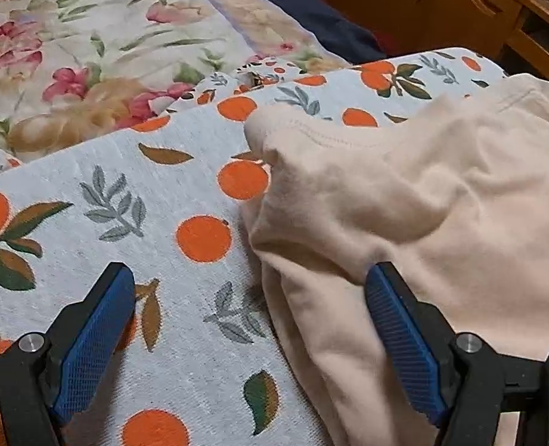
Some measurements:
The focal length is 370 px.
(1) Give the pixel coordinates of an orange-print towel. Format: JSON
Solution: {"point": [115, 251]}
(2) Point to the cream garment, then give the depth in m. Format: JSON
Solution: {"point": [455, 228], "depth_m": 0.117}
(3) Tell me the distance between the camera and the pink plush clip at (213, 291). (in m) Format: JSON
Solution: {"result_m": null}
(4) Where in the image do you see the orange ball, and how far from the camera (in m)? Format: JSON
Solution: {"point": null, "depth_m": null}
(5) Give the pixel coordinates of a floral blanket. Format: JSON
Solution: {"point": [68, 62]}
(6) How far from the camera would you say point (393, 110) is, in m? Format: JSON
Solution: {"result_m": 0.196}
